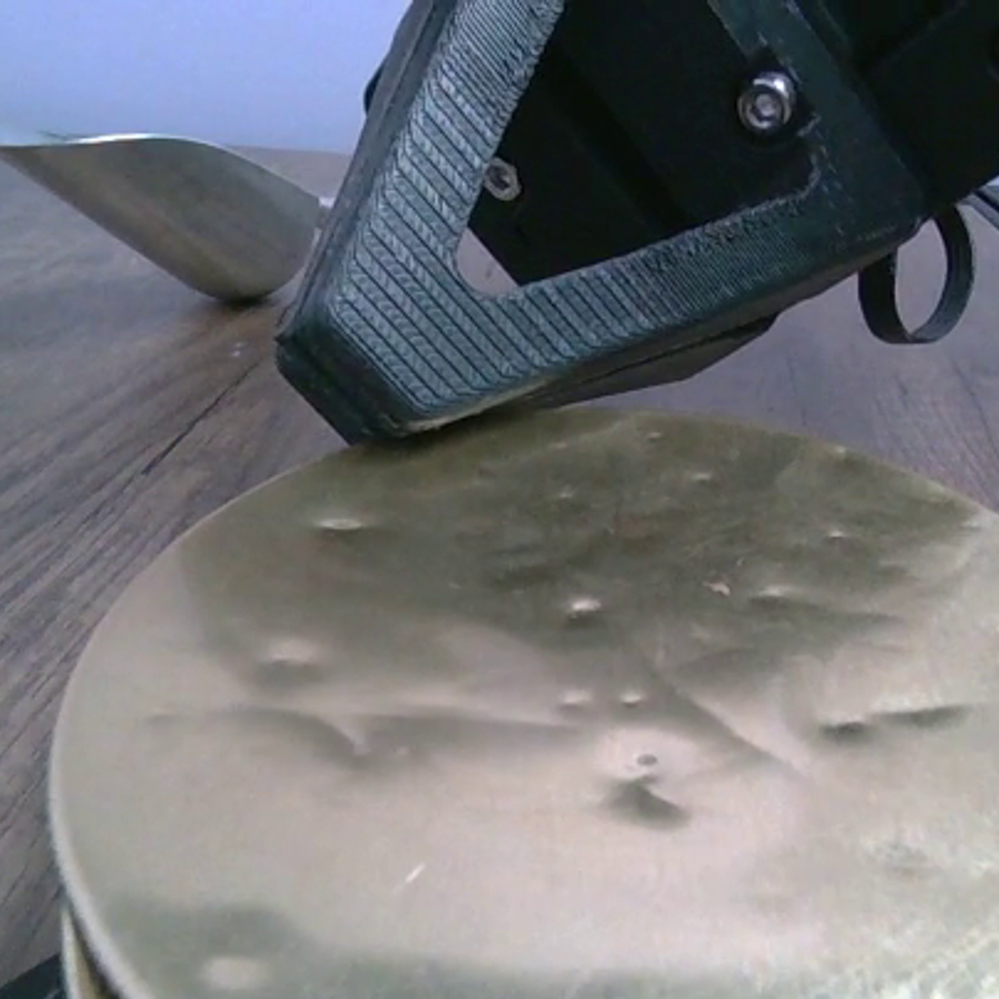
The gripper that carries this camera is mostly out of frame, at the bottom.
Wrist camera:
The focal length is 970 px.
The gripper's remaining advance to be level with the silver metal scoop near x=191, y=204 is 24.4 centimeters.
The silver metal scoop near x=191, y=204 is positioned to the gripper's left.
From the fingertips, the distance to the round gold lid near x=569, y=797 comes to 4.8 centimeters.
